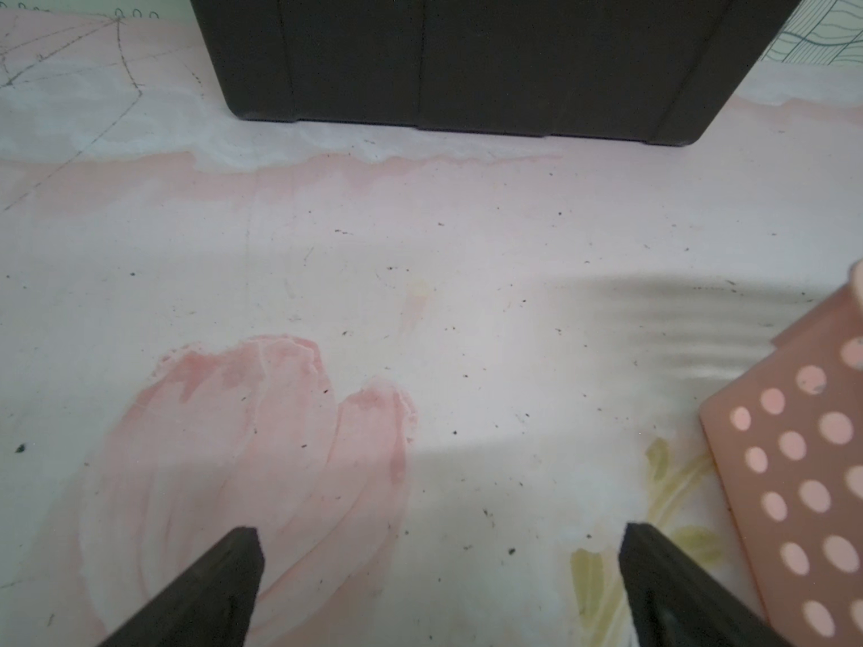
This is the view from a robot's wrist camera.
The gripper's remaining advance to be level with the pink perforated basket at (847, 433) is 2.2 centimeters.
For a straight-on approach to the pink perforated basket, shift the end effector 11.5 centimeters to the right and 1.5 centimeters up.
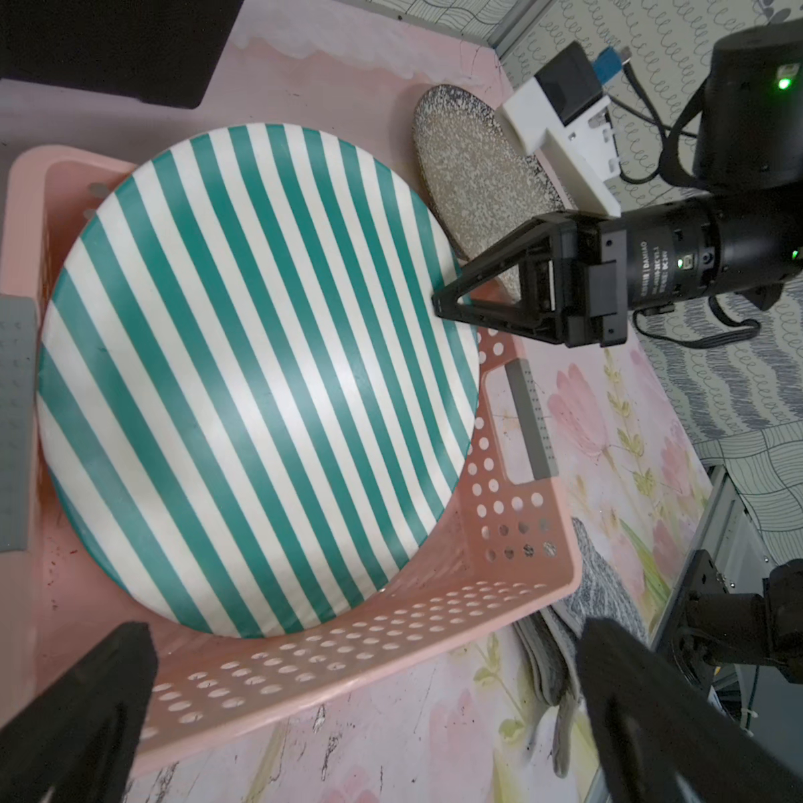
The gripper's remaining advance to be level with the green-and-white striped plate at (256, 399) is 13.9 centimeters.
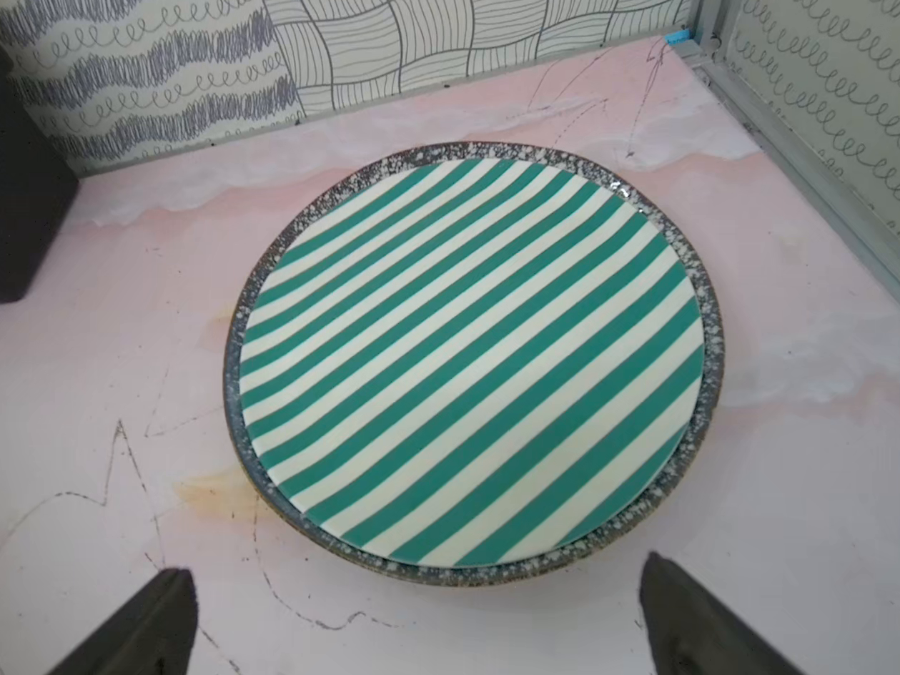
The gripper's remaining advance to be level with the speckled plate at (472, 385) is 15.0 centimeters.
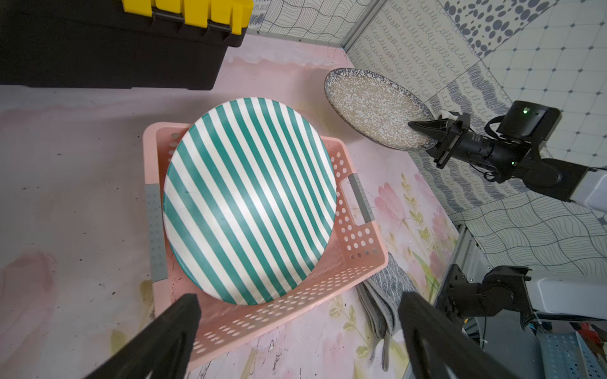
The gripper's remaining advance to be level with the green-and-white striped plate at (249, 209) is 16.9 centimeters.
